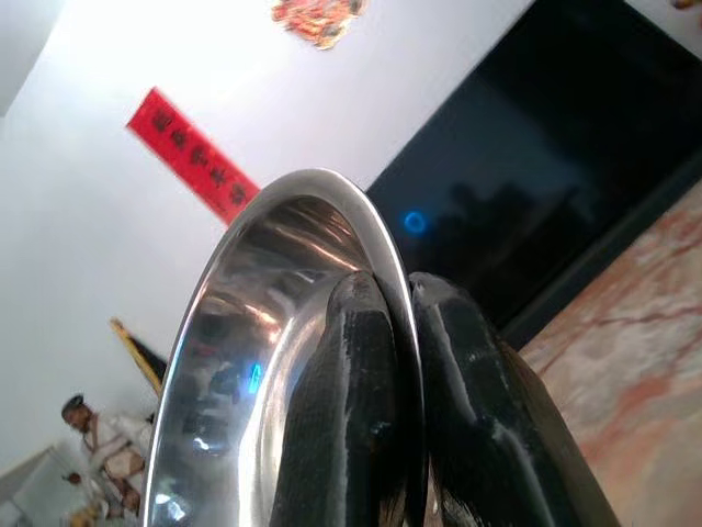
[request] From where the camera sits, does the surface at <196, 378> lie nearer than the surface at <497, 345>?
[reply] No
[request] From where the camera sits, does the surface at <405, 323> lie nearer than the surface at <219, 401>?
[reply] Yes
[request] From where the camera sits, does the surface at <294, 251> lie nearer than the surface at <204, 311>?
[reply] Yes
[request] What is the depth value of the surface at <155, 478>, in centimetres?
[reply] 18.5 centimetres
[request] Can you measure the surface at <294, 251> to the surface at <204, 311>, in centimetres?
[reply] 6.1 centimetres
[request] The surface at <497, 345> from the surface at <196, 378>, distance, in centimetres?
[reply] 17.2 centimetres
